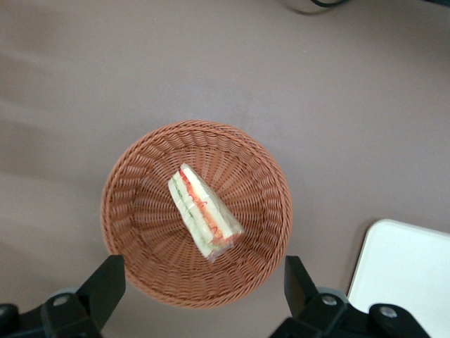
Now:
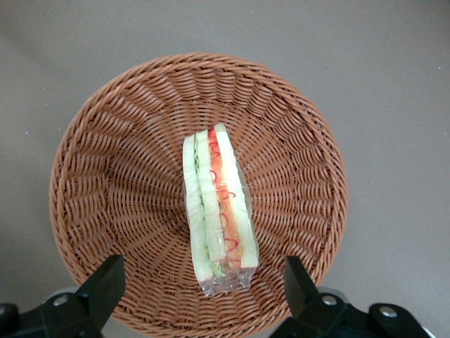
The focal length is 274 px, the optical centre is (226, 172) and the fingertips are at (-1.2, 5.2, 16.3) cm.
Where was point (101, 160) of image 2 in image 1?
[129, 193]
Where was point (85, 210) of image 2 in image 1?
[122, 228]
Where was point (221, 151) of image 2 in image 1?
[189, 180]
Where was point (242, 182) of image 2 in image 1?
[208, 193]
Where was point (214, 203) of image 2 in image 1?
[197, 212]
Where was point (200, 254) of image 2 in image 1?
[200, 243]
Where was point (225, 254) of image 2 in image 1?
[213, 236]
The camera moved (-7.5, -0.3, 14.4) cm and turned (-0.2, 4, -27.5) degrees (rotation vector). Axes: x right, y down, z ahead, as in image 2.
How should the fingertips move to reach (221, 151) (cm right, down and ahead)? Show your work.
Match in image 1: (189, 180)
Lens distortion: small
With the camera's turn undone = (189, 180) rotated by (0.2, -4, 27.5) degrees = (171, 156)
Shift in x = 171 - 221 = -50 px
Pixels from centre = 171 - 226 = -55 px
Depth = (focal length * move right - pixels from centre * move ahead) / shift = (274 * (-7.5) - (-55) * 14.4) / (-50) = (-2055 - (-792)) / (-50) = -1263 / (-50) = 25.3 cm
Right of the camera = (x - centre x) * depth / focal length = (221 - 226) * 25.3 / 274 = -0.5 cm
Down from the camera = (y - centre y) * depth / focal length = (151 - 172) * 25.3 / 274 = -1.9 cm
Offset = (right, down, depth) - fingertips = (-0.5, -1.9, 25.3) - (-1.2, 5.2, 16.3) = (0.7, -7.1, 9.0) cm
Between the fingers? no
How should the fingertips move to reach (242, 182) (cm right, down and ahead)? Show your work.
Match in image 1: (208, 193)
Lens distortion: small
With the camera's turn undone = (208, 193) rotated by (0.2, -4, 27.5) degrees = (182, 177)
Shift in x = 182 - 242 = -60 px
Pixels from centre = 182 - 226 = -44 px
Depth = (focal length * move right - pixels from centre * move ahead) / shift = (274 * (-7.5) - (-44) * 14.4) / (-60) = (-2055 - (-633.6)) / (-60) = -1421.4 / (-60) = 23.7 cm
Right of the camera = (x - centre x) * depth / focal length = (242 - 226) * 23.7 / 274 = 1.4 cm
Down from the camera = (y - centre y) * depth / focal length = (182 - 172) * 23.7 / 274 = 0.9 cm
Offset = (right, down, depth) - fingertips = (1.4, 0.9, 23.7) - (-1.2, 5.2, 16.3) = (2.6, -4.3, 7.4) cm
Between the fingers? no
